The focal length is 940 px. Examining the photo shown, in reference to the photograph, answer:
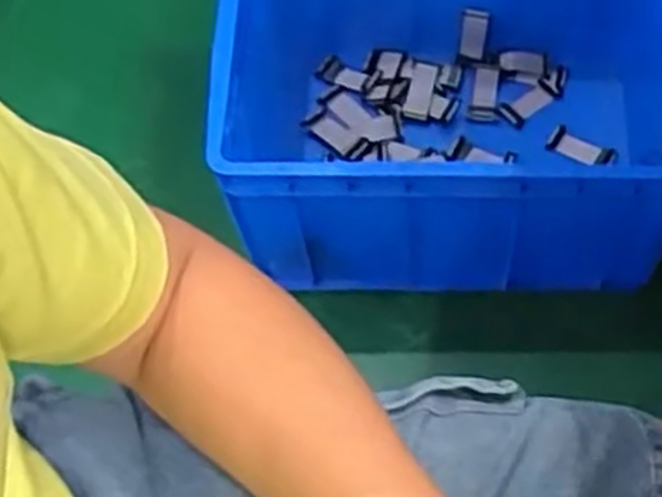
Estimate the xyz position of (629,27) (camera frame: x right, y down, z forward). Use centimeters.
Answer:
(41.7, -31.0, 127.8)

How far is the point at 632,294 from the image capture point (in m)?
1.280

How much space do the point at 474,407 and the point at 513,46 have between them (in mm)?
922

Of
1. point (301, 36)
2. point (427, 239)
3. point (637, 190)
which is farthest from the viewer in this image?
point (301, 36)

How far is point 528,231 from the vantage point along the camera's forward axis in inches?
43.73

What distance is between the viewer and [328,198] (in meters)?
1.066

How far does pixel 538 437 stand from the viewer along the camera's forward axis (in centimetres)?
59.5

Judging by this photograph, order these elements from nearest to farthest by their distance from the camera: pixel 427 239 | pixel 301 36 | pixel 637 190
pixel 637 190 < pixel 427 239 < pixel 301 36

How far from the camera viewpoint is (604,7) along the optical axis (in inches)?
50.35

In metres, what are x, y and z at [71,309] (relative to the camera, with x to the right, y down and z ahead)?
(-0.099, 0.025, 0.395)

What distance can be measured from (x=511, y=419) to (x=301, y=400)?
9.59 inches

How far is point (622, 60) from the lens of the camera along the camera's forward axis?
132.7 cm

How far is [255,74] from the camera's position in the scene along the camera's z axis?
1357 millimetres

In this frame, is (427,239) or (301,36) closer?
(427,239)

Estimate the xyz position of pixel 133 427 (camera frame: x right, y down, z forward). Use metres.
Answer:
(-0.104, 0.098, 0.533)

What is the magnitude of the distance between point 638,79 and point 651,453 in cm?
86.6

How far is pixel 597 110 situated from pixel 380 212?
49.1 centimetres

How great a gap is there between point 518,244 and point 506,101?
0.338 m

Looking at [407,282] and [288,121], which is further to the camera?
[288,121]

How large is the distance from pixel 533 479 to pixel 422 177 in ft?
1.635

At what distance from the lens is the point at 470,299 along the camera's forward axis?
1.259 meters

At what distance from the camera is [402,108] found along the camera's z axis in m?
1.410

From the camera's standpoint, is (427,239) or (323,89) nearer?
(427,239)
